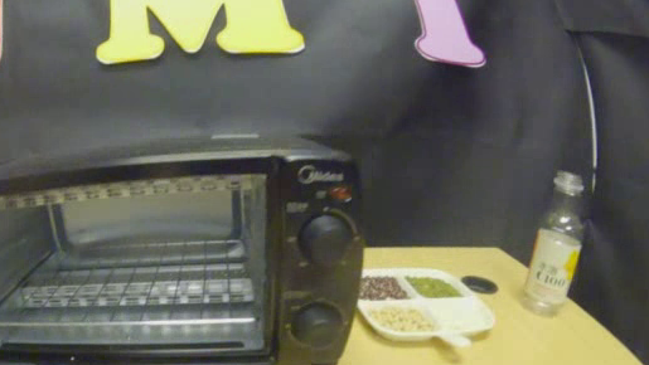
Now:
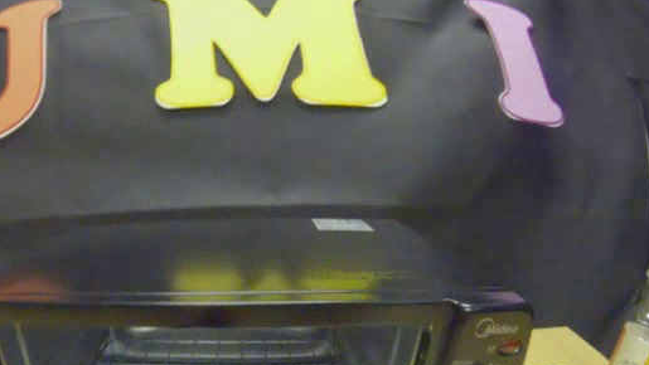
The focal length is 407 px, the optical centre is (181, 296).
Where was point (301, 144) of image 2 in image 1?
[227, 87]
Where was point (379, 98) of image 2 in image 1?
[297, 45]
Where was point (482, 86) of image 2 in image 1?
[398, 32]
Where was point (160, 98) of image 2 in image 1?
[101, 56]
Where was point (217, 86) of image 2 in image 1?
[150, 42]
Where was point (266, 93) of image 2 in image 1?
[193, 46]
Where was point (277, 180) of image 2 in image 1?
[203, 119]
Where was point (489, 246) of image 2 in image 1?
[414, 174]
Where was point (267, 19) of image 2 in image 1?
out of view
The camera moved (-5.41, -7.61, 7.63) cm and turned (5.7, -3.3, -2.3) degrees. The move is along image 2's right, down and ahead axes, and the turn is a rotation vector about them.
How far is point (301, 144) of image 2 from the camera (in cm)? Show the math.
Same point in image 1: (227, 87)
Lens distortion: too large to triangulate
Depth ≈ 52.5 cm
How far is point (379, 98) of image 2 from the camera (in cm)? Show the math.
Same point in image 1: (297, 45)
Lens distortion: too large to triangulate
Depth ≈ 48.3 cm
